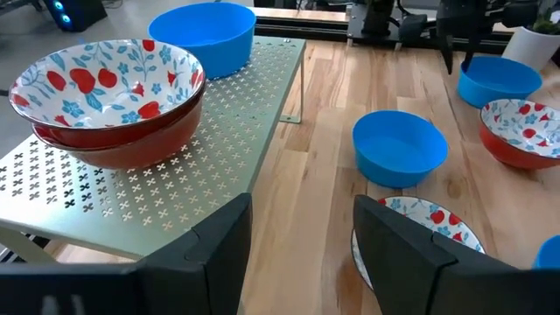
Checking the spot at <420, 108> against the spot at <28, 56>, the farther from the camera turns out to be the spot at <28, 56>.
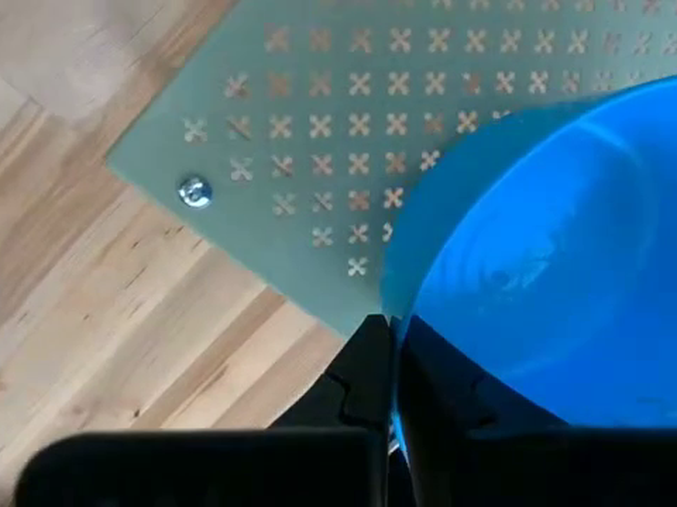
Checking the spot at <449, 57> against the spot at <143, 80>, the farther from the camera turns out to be the spot at <143, 80>.
